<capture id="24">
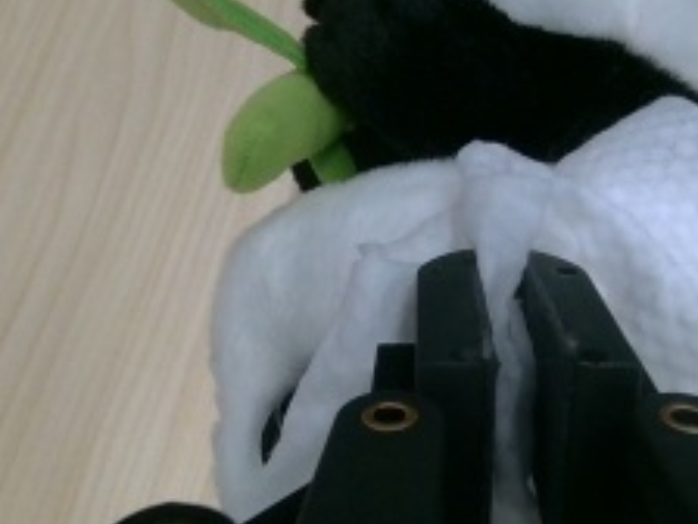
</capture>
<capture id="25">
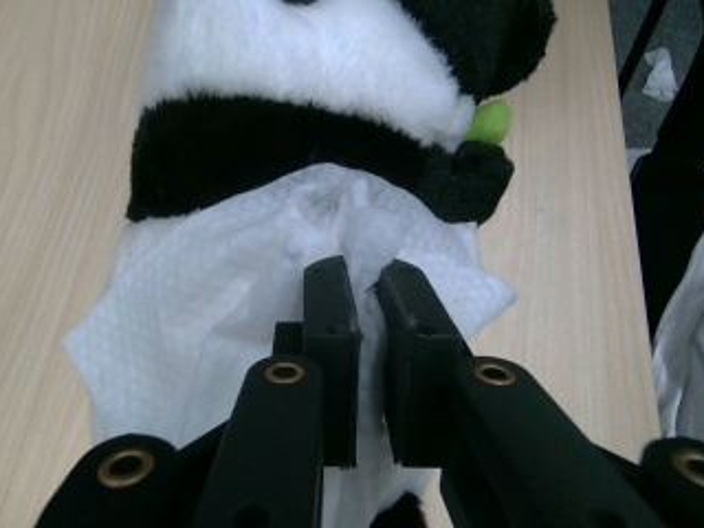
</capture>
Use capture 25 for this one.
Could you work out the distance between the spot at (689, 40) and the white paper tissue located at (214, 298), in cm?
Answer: Around 137.3 centimeters.
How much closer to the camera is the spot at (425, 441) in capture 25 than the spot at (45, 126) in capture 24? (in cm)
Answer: 23.0 centimeters.
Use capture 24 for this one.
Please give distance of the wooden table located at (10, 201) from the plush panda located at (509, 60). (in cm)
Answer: Around 24.3 centimeters.
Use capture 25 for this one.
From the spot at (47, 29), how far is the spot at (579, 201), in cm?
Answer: Around 36.0 centimeters.
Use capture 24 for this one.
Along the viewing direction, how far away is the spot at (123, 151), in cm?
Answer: Around 29.4 centimeters.
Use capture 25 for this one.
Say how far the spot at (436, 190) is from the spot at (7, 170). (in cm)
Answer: Around 27.0 centimeters.
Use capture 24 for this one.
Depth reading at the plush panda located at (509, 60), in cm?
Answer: Around 12.4 centimeters.
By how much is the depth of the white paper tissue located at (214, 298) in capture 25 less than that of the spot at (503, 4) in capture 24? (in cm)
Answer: 2.6 centimeters.
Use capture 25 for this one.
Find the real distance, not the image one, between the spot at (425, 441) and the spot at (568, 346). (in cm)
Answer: Around 17.5 centimeters.
